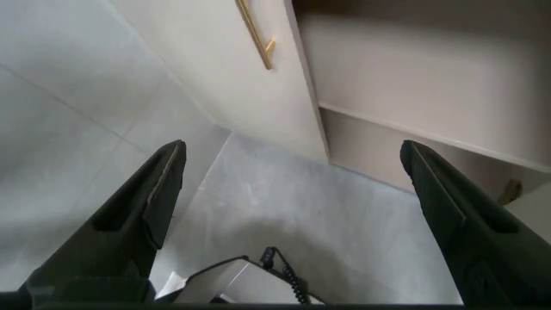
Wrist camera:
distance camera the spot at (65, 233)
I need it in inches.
27.5
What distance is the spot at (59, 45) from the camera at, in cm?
53.3
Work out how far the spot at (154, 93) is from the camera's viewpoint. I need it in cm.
74.4
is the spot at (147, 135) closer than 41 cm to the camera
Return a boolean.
false
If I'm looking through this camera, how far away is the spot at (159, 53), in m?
0.675
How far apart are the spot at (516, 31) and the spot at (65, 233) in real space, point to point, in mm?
1061
